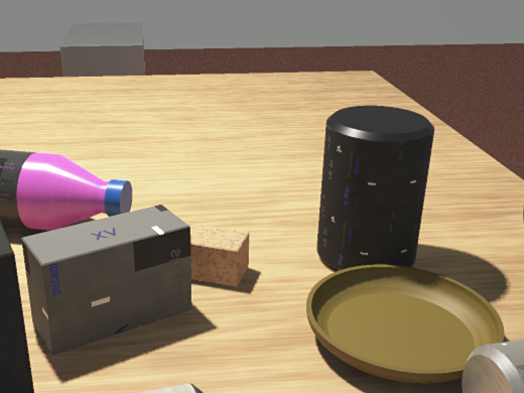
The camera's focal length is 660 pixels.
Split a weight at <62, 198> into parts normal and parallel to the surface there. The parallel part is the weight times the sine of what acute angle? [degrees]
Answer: 75
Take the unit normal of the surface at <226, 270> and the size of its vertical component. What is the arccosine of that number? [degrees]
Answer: 90
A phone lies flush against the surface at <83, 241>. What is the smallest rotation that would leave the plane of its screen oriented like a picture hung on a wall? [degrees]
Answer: 90
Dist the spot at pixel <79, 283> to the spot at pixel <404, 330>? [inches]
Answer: 7.9
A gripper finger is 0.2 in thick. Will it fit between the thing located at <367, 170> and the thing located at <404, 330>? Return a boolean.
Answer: true
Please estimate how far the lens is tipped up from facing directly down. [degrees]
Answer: 66
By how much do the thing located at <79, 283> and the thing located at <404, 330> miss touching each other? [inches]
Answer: 3.0
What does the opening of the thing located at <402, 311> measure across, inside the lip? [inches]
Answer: 4.3
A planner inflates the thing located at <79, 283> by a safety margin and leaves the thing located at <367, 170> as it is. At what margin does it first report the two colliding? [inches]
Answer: 4.4
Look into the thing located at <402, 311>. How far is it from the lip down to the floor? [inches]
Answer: 0.6
